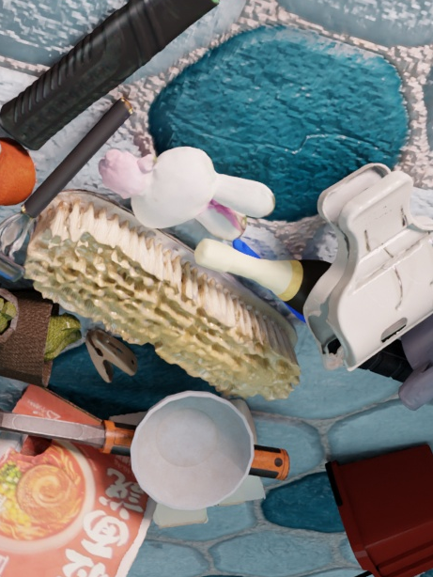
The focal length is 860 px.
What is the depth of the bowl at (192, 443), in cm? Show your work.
Edge pixels: (130, 450), (254, 450)
True size: about 10.8 cm
Apparent size = 254 - 130 = 124 px
Depth = focal length * true size / apparent size = 860 * 10.8 / 124 = 74.9 cm
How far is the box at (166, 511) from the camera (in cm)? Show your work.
Edge pixels: (152, 520), (262, 480)
True size: about 12.2 cm
Apparent size = sqrt((262 - 152)^2 + (520 - 480)^2) = 117 px
Depth = focal length * true size / apparent size = 860 * 12.2 / 117 = 89.7 cm
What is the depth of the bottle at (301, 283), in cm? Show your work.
Edge pixels: (205, 239), (394, 333)
True size: about 16.1 cm
Apparent size = sqrt((394 - 205)^2 + (333 - 239)^2) = 211 px
Depth = focal length * true size / apparent size = 860 * 16.1 / 211 = 65.6 cm
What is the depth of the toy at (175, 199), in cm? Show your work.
Edge pixels: (99, 173), (275, 204)
True size: about 12.2 cm
Apparent size = sqrt((275 - 99)^2 + (204 - 173)^2) = 179 px
Depth = focal length * true size / apparent size = 860 * 12.2 / 179 = 58.6 cm
